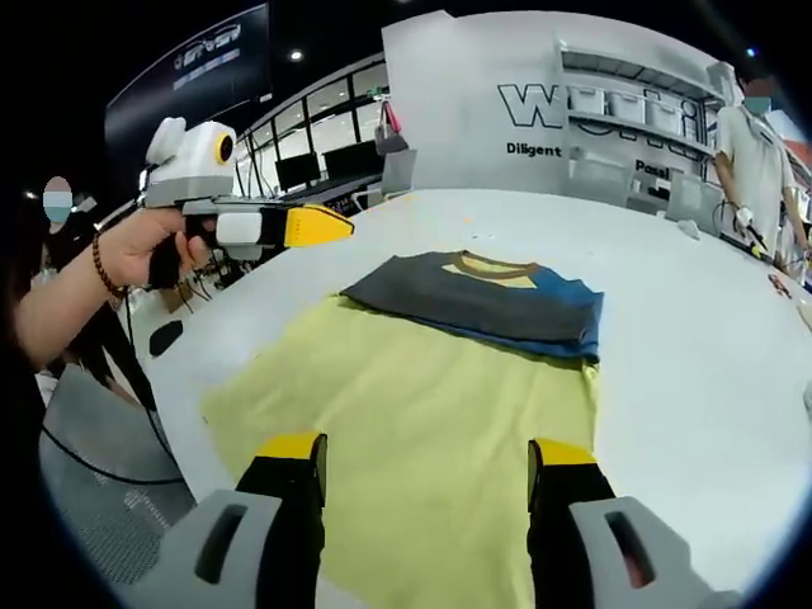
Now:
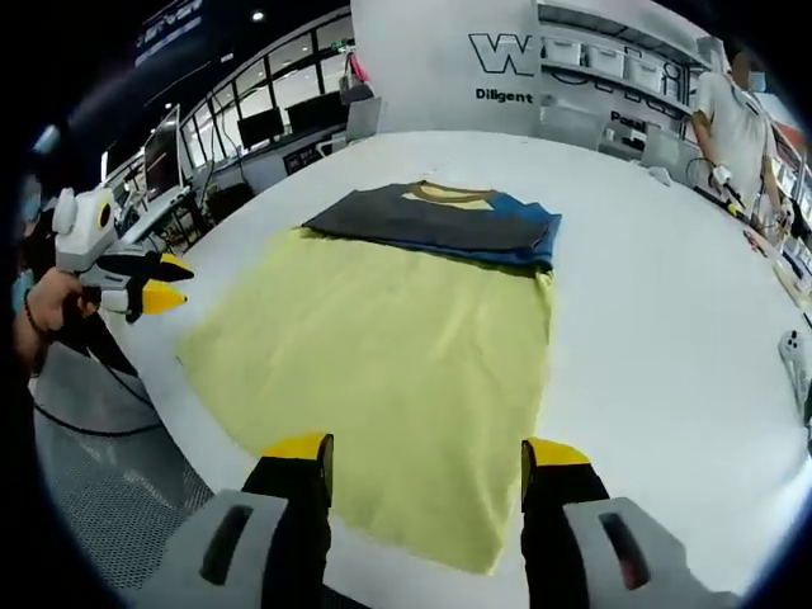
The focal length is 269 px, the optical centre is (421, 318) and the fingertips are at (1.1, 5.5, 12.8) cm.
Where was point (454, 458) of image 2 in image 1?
[492, 558]
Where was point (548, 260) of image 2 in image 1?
[595, 351]
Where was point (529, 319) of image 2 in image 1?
[575, 419]
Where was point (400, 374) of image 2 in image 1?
[440, 475]
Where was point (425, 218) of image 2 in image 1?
[469, 298]
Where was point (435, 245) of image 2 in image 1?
[480, 331]
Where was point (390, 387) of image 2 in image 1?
[429, 487]
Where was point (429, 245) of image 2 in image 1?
[473, 331]
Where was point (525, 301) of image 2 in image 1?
[571, 399]
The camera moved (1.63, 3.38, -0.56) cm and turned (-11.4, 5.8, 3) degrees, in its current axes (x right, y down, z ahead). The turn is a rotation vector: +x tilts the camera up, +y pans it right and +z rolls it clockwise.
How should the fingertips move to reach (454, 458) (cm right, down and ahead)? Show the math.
Same point in image 1: (492, 558)
Lens distortion: too large to triangulate
Estimated depth ≈ 13.8 cm
Right of the camera ≈ 1.9 cm
Down from the camera ≈ 8.0 cm
From the fingertips = (right, down, depth) − fingertips = (1.9, 8.0, 13.8) − (1.1, 5.5, 12.8) = (0.8, 2.5, 1.0) cm
Is that point where the fingertips would close? no
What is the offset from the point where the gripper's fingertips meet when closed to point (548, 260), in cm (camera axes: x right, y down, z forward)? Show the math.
Same point in image 1: (595, 351)
Lens distortion: too large to triangulate
Estimated depth ≈ 22.7 cm
Right of the camera ≈ 11.9 cm
Down from the camera ≈ -5.4 cm
From the fingertips = (right, down, depth) − fingertips = (11.9, -5.4, 22.7) − (1.1, 5.5, 12.8) = (10.8, -10.9, 9.9) cm
Is that point where the fingertips would close? no
